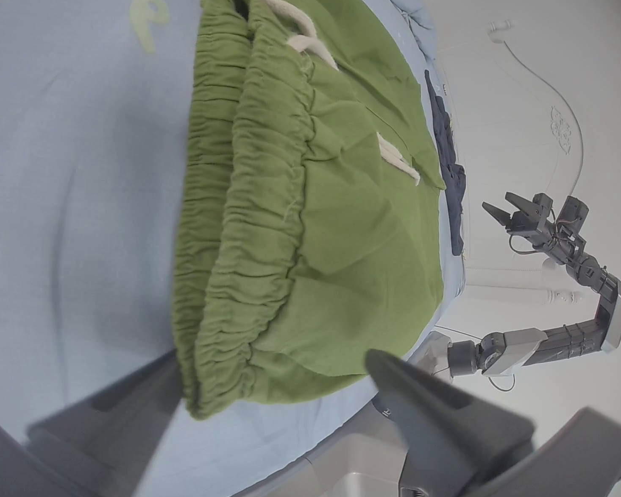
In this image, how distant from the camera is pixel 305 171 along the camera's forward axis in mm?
82

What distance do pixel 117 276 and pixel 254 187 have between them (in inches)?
2.35

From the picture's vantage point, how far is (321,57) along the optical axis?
0.309ft

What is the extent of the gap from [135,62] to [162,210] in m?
0.068

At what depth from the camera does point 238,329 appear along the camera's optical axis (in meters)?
0.071

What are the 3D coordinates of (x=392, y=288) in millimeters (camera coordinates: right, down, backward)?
(47, 23, -122)

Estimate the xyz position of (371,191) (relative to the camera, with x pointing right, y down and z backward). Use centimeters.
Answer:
(2.9, -2.7, -10.3)

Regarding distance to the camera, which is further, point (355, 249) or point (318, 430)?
point (318, 430)

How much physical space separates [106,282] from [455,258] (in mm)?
884

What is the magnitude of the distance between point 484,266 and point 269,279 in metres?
1.100

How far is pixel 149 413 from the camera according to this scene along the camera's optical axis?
0.051 meters

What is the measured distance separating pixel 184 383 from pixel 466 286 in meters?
1.123

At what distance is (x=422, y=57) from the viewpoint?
621 mm

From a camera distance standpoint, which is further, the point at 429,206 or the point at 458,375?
the point at 458,375

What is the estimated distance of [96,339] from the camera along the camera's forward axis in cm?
5.3

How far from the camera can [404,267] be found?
0.129 meters

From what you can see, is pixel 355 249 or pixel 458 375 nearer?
pixel 355 249

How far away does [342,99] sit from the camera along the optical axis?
10.1 cm

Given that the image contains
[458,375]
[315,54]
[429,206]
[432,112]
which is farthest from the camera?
[432,112]

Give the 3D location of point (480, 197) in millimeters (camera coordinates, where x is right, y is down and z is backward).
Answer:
(775, -220, -850)

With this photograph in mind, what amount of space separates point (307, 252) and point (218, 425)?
3.92 inches

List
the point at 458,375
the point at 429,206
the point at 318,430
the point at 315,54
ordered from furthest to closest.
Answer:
the point at 458,375 > the point at 429,206 > the point at 318,430 > the point at 315,54

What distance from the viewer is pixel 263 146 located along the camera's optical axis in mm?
69
